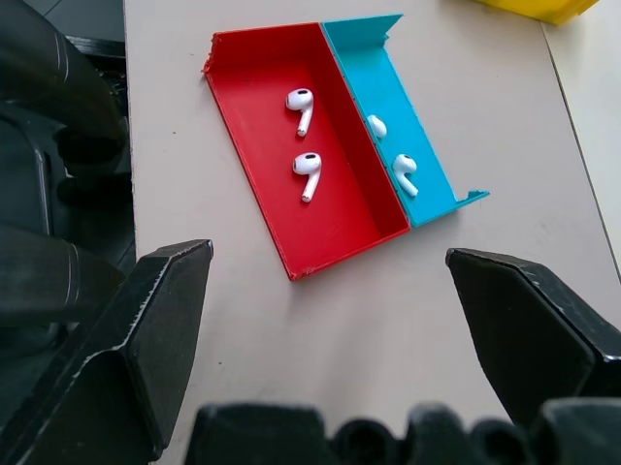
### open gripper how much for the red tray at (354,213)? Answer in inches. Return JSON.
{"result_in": 3.1}

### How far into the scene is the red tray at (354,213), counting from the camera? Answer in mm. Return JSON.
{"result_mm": 247}

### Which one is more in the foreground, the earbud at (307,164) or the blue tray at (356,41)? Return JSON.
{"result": "earbud"}

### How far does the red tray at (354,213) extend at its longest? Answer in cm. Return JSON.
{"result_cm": 14.7}

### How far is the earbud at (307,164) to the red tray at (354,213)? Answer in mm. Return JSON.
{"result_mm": 44}

